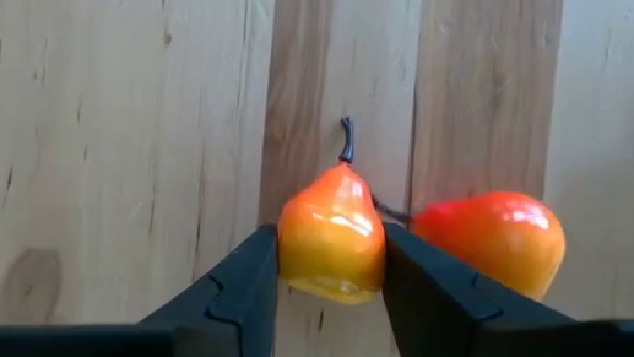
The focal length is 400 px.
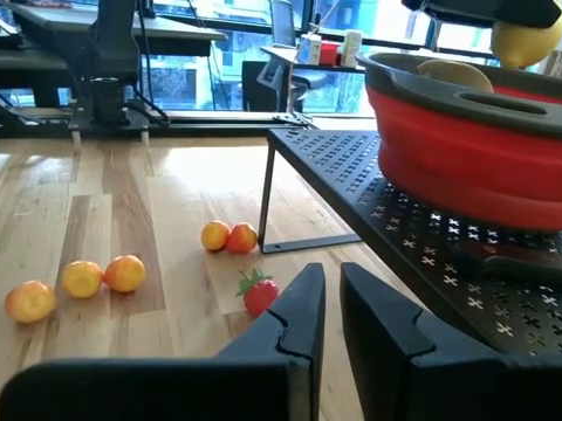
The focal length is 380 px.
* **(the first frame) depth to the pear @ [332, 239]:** 9 centimeters
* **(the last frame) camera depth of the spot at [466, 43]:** 407 centimeters
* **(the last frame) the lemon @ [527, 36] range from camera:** 24 centimeters
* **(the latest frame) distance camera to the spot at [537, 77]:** 30 centimeters
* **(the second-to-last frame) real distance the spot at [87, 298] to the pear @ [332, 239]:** 8 centimeters
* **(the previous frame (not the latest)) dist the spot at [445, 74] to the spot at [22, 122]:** 13 centimeters
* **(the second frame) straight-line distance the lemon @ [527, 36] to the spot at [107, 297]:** 38 centimeters
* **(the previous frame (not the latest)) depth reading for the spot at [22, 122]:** 11 centimeters
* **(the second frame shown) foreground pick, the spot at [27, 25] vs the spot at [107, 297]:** The spot at [107, 297]
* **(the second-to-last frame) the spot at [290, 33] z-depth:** 12 centimeters
